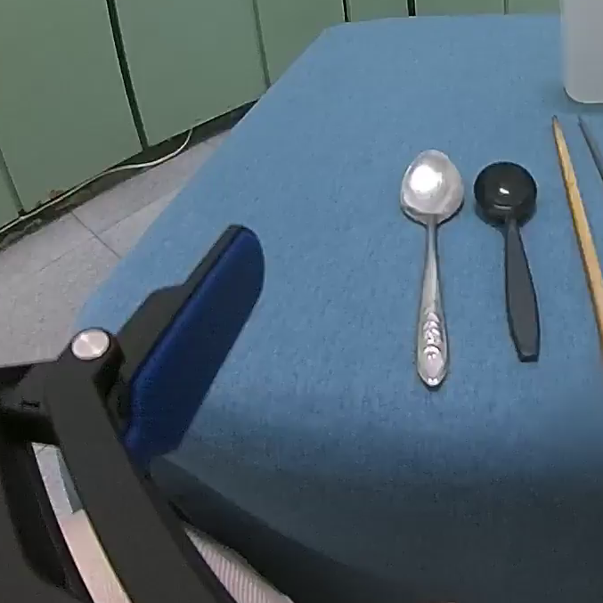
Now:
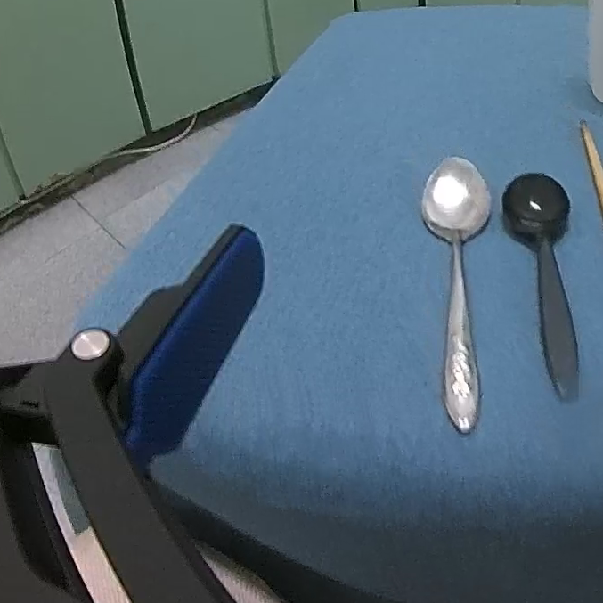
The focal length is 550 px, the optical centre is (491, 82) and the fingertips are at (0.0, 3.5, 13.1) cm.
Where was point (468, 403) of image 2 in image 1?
[437, 364]
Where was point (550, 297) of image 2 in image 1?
[516, 272]
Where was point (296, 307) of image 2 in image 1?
[282, 293]
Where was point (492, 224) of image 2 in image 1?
[464, 208]
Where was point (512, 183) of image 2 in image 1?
[483, 172]
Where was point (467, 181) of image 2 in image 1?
[442, 170]
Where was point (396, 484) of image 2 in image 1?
[371, 440]
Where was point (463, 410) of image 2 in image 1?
[432, 370]
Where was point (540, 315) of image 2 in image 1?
[505, 288]
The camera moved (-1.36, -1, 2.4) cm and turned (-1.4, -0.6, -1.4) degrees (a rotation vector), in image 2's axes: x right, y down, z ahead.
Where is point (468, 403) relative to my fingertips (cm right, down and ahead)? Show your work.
Match in image 1: (437, 364)
Lens distortion: too large to triangulate
Depth by eye ≈ 17.9 cm
Right of the camera ≈ -0.9 cm
Down from the camera ≈ 12.0 cm
From the fingertips = (right, down, depth) - fingertips = (-0.9, 12.0, 17.9) - (0.0, 3.5, 13.1) = (-0.9, 8.5, 4.8) cm
Between the fingers? no
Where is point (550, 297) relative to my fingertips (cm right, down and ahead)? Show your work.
Match in image 1: (516, 272)
Lens distortion: too large to triangulate
Depth by eye ≈ 22.6 cm
Right of the camera ≈ 2.6 cm
Down from the camera ≈ 9.4 cm
From the fingertips = (right, down, depth) - fingertips = (2.6, 9.4, 22.6) - (0.0, 3.5, 13.1) = (2.6, 5.9, 9.5) cm
Between the fingers? no
